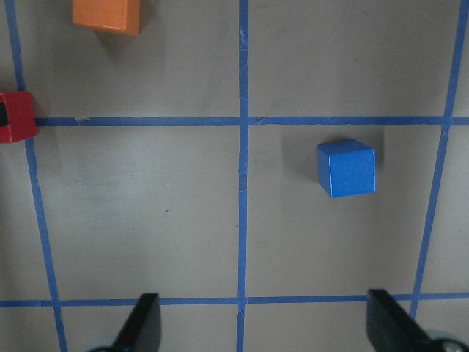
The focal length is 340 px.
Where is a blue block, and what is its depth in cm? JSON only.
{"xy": [346, 167], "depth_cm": 35.7}
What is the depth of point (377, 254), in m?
0.445
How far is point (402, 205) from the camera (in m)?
0.427
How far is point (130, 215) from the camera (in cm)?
41.9
